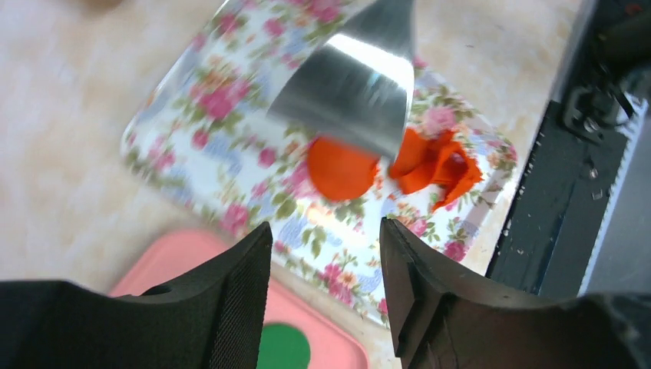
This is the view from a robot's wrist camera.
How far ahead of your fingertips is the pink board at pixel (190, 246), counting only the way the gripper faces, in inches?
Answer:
approx. 2.0 in
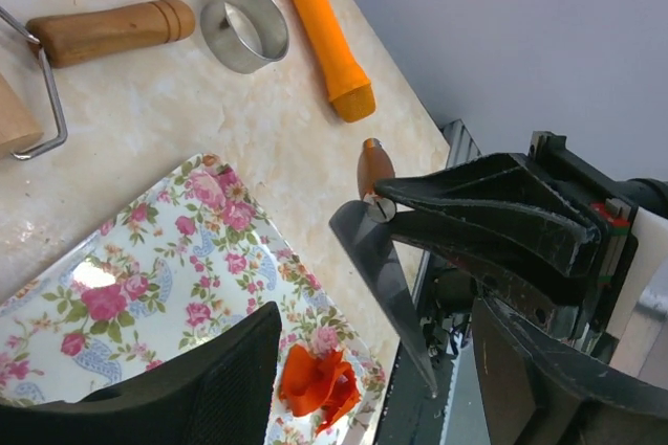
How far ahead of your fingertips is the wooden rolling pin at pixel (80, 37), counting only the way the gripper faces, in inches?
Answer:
approx. 7.9 in
